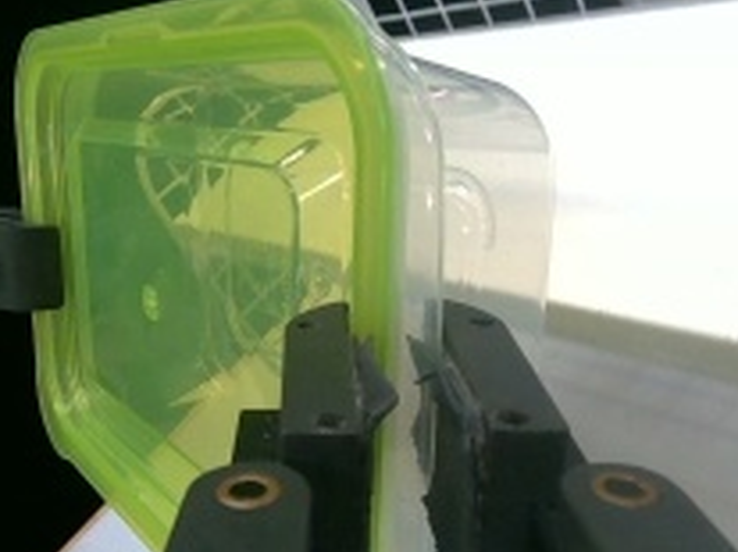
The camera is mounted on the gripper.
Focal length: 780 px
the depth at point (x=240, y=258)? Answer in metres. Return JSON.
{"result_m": 0.186}
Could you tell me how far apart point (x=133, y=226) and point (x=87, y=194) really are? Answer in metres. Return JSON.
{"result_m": 0.024}
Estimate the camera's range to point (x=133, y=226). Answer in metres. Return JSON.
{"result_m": 0.213}
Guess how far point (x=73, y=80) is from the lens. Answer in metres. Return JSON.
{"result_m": 0.216}
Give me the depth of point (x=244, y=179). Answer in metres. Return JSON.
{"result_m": 0.181}
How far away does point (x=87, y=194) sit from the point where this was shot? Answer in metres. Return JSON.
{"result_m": 0.225}
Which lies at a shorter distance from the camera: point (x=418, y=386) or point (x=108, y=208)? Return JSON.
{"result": "point (x=418, y=386)"}
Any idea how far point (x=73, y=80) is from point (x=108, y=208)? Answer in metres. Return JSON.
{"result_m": 0.037}
